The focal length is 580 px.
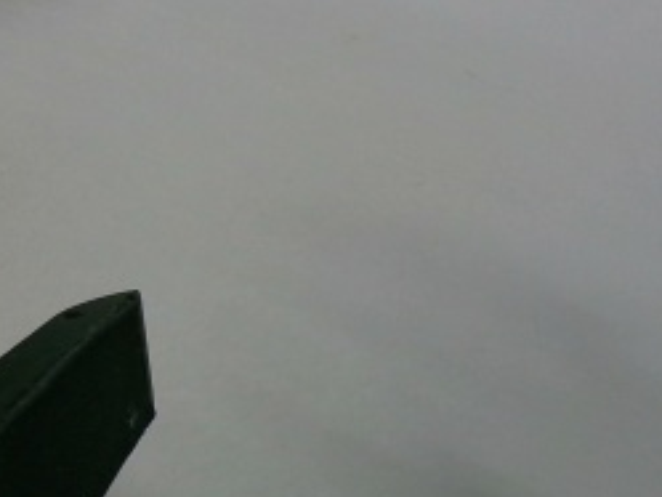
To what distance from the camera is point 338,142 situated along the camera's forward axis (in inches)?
8.48

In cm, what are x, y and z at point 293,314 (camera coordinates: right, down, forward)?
(-1.0, 1.9, 16.4)

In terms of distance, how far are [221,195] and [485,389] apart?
106 millimetres

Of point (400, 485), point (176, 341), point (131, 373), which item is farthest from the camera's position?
point (176, 341)

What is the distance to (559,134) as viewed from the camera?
22.0 centimetres

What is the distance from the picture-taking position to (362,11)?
0.925 ft

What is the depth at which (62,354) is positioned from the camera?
7.0 cm

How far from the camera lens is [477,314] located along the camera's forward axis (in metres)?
0.164

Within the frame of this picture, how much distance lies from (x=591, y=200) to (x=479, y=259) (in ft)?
0.168

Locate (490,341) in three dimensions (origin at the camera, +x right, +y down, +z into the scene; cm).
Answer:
(4.5, 2.6, 15.8)

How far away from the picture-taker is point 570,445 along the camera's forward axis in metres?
0.137

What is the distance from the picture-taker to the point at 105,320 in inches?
3.07

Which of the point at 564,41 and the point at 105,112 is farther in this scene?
the point at 564,41

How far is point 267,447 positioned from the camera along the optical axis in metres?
0.138

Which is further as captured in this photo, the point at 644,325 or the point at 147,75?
the point at 147,75

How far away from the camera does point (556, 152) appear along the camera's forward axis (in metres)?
0.213

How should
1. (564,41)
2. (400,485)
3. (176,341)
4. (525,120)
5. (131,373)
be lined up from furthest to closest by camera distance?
1. (564,41)
2. (525,120)
3. (176,341)
4. (400,485)
5. (131,373)

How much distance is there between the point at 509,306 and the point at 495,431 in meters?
0.040

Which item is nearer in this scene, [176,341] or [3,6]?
[176,341]

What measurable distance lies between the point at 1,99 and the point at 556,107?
0.218m

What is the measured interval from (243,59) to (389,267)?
0.127m

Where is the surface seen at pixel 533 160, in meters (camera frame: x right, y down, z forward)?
(0.074, -0.032, 0.209)

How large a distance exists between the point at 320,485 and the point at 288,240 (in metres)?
0.077
